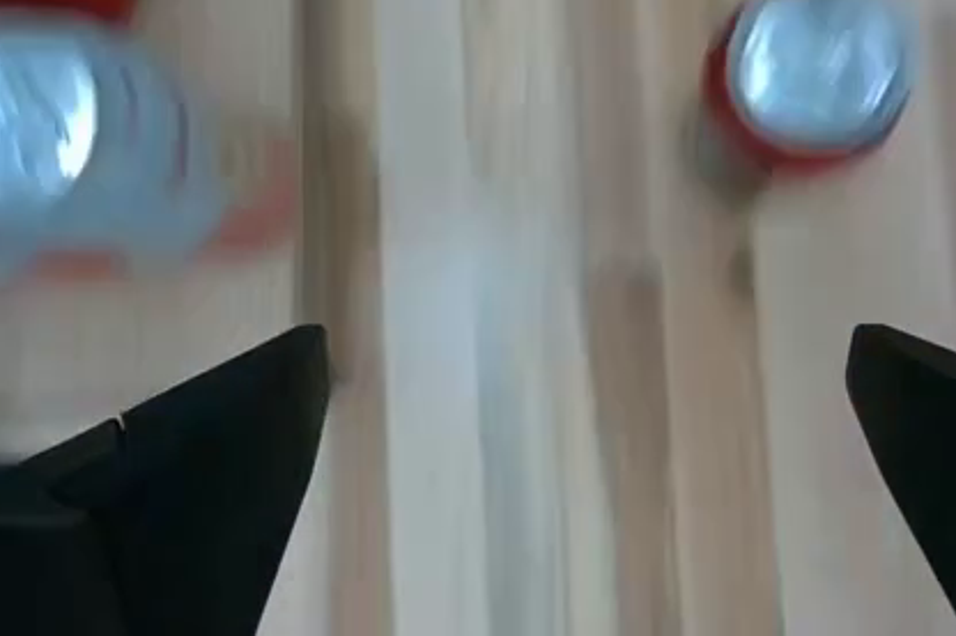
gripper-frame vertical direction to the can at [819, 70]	up
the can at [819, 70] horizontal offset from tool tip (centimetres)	right by 9
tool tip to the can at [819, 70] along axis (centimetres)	17
